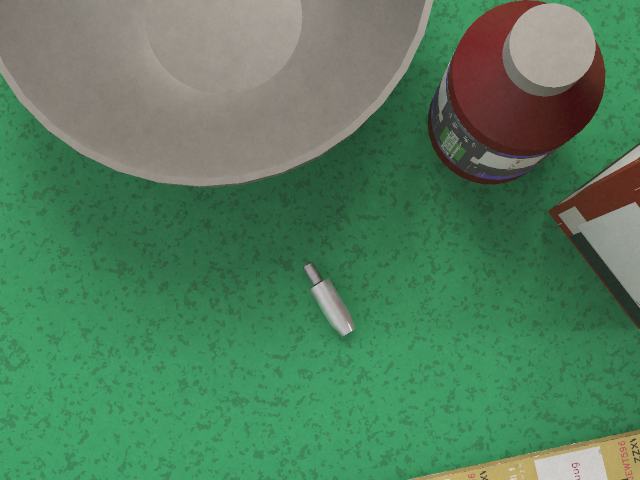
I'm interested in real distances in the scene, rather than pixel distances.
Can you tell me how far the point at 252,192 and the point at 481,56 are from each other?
142 millimetres

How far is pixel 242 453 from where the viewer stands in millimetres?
448

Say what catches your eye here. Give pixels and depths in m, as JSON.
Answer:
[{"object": "plug", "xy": [329, 301], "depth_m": 0.444}]

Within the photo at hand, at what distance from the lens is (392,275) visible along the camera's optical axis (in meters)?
0.456

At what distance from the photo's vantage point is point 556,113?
359mm

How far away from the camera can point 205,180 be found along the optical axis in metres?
0.378

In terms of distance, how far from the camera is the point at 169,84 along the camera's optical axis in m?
0.459

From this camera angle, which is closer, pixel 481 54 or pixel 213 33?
pixel 481 54

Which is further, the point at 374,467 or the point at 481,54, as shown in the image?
the point at 374,467

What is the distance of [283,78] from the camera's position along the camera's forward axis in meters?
0.459

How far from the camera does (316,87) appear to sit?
1.479 ft

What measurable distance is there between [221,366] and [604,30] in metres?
0.244

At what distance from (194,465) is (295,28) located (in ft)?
0.694

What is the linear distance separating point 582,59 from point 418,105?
0.135 m

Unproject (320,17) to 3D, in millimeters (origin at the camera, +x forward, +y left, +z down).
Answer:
(461, 0, -106)

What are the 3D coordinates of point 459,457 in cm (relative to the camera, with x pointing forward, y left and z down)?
(44.8, -6.5, 10.1)

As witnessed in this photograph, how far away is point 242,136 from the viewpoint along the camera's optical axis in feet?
1.461

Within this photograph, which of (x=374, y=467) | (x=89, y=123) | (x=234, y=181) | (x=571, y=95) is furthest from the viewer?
(x=374, y=467)
